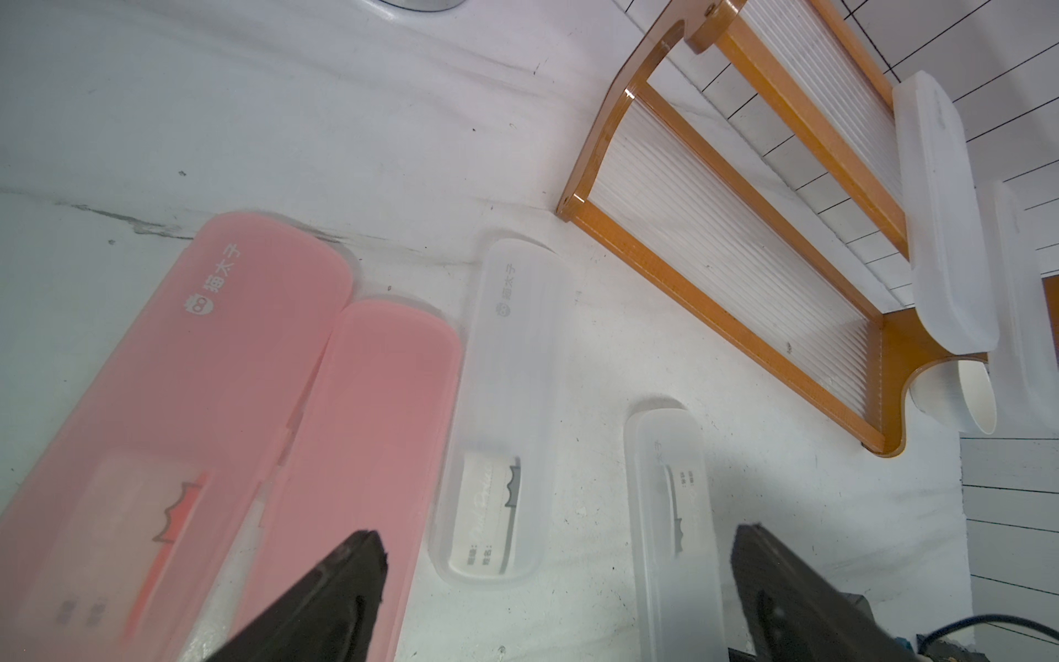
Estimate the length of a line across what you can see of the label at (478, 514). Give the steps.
Physical size ≈ 3.8 cm
Edge pixels: (456, 511), (513, 519)
Size in the image = √((513 - 456)² + (519 - 511)²) = 58 px
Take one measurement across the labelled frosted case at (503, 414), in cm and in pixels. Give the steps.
Physical size ≈ 7.2 cm
Edge pixels: (456, 405), (553, 425)
Size in the image = √((553 - 456)² + (425 - 405)²) = 99 px
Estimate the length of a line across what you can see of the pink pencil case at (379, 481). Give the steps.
Physical size ≈ 7.9 cm
Edge pixels: (287, 459), (432, 494)
Size in the image = √((432 - 287)² + (494 - 459)²) = 149 px
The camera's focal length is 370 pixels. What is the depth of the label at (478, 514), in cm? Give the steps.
Depth = focal length × physical size / size in the image = 370 × 3.8 / 58 = 24.2 cm
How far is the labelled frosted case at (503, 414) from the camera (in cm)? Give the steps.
Depth = focal length × physical size / size in the image = 370 × 7.2 / 99 = 26.9 cm
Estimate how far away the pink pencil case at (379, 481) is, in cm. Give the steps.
Depth = focal length × physical size / size in the image = 370 × 7.9 / 149 = 19.6 cm
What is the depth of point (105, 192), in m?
0.18
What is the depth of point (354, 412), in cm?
20.9
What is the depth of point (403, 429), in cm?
22.0
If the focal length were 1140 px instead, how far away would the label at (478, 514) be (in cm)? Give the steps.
Depth = focal length × physical size / size in the image = 1140 × 3.8 / 58 = 74.7 cm
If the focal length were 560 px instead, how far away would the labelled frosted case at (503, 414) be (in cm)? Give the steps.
Depth = focal length × physical size / size in the image = 560 × 7.2 / 99 = 40.7 cm
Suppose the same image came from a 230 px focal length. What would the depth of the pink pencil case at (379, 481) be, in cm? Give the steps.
Depth = focal length × physical size / size in the image = 230 × 7.9 / 149 = 12.2 cm
